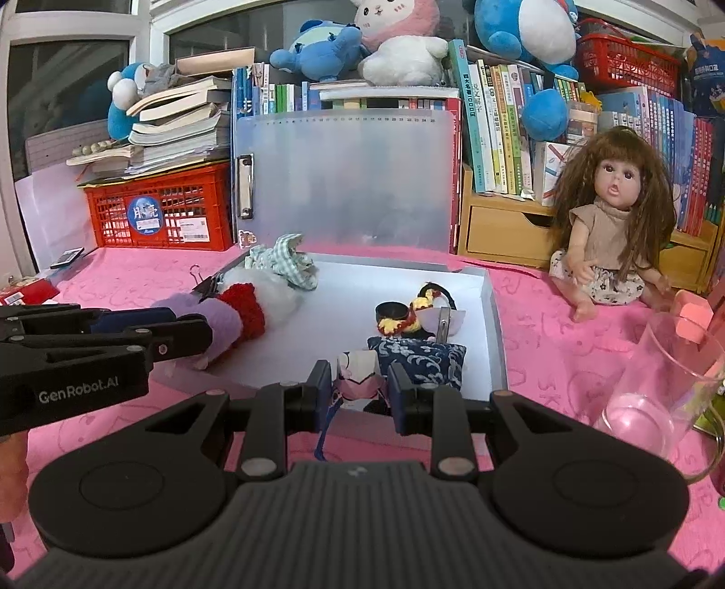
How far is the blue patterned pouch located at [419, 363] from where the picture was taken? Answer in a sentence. The distance between the lens and the blue patterned pouch located at [419, 363] is 22.5 cm.
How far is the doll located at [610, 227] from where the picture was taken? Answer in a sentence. The distance between the lens and the doll located at [610, 227] is 33.4 cm.
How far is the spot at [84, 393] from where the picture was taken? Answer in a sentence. The distance between the lens and the spot at [84, 393] is 7.4 cm.
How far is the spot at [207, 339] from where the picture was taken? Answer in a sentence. The distance between the lens and the spot at [207, 339] is 17.6 cm.
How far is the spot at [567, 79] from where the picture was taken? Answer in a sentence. The distance between the lens and the spot at [567, 79] is 37.7 cm.
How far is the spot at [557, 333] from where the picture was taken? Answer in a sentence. The distance between the lens and the spot at [557, 333] is 30.5 cm.
